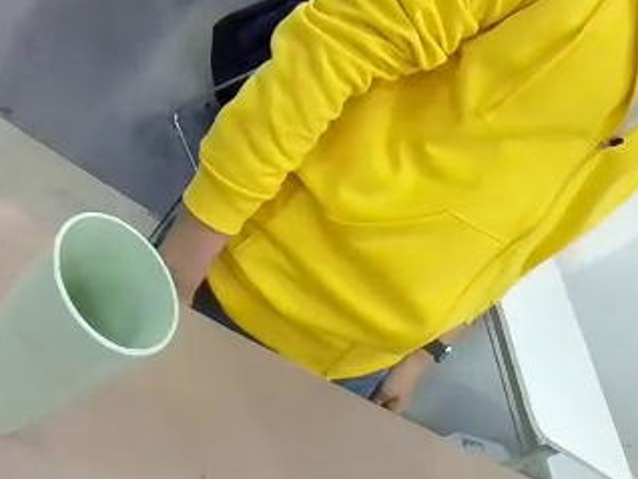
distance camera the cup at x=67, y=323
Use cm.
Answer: 36.6 cm
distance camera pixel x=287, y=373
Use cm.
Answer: 76.1 cm
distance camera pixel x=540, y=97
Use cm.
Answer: 65.5 cm
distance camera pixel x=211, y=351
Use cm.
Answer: 69.0 cm
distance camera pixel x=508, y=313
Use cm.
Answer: 152.3 cm
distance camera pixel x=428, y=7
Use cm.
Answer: 60.5 cm
